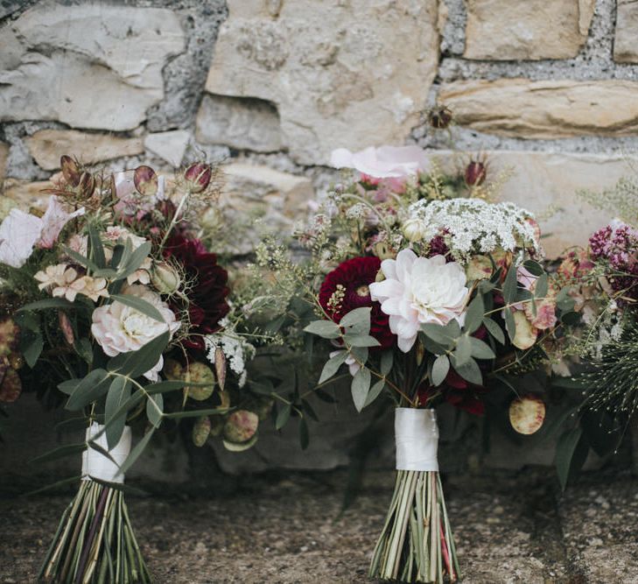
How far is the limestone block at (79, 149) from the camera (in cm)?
150.8
